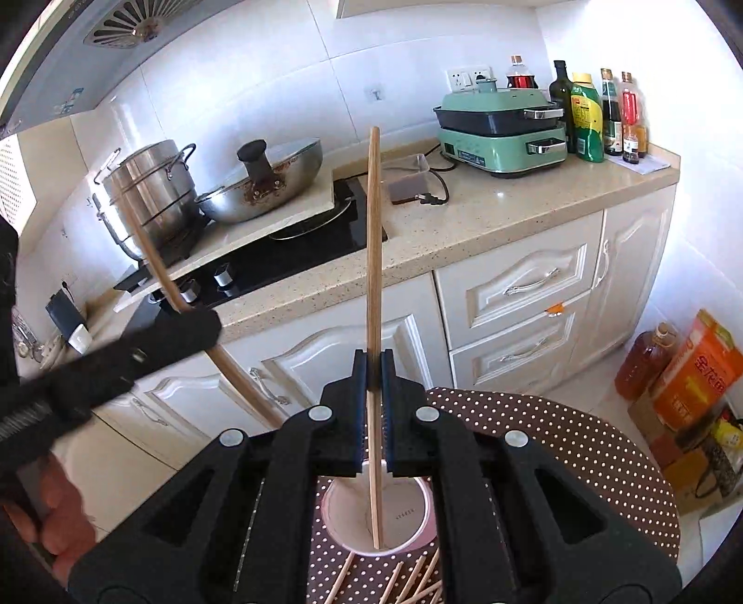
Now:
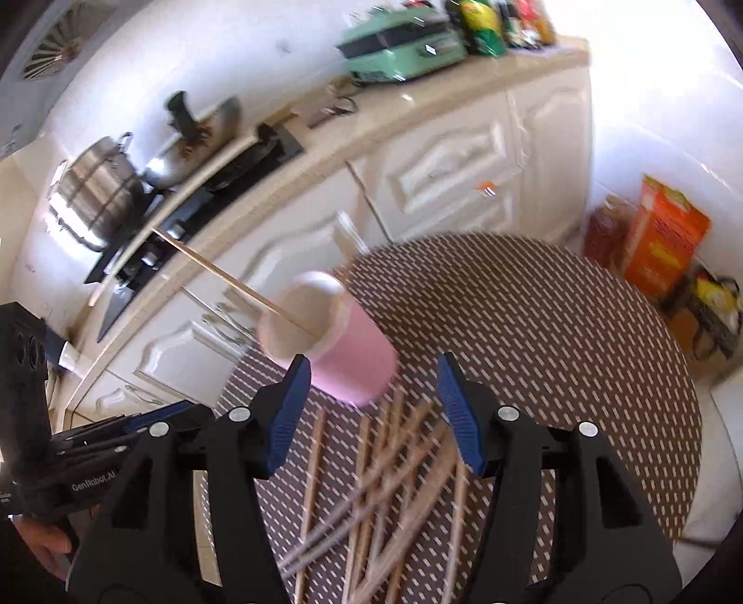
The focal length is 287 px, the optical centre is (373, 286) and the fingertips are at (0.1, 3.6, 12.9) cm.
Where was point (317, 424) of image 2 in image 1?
[344, 566]
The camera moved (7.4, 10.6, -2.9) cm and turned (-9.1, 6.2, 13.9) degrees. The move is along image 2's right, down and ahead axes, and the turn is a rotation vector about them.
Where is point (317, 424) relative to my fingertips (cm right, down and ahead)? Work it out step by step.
Match in image 1: (344, 566)
Lens distortion: too large to triangulate
Estimated depth ~ 27.4 cm
Right of the camera ~ -5.9 cm
Down from the camera ~ 14.6 cm
Offset = (right, down, depth) - fingertips = (-5.9, 14.6, 27.4) - (0.1, 3.6, 12.9) = (-6.0, 11.0, 14.5) cm
Would closing now pinch that exact spot? no
